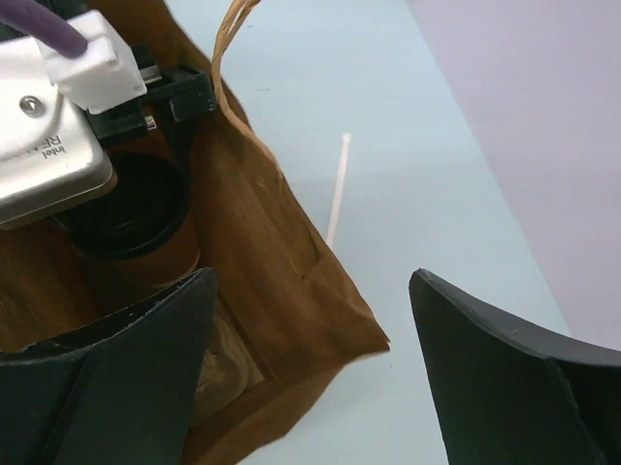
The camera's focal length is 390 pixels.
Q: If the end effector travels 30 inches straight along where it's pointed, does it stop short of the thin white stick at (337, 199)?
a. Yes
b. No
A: b
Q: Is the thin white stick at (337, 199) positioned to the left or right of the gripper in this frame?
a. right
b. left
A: a
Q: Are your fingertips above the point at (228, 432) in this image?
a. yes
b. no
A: a
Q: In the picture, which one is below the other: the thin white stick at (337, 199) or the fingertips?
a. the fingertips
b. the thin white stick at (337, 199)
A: a
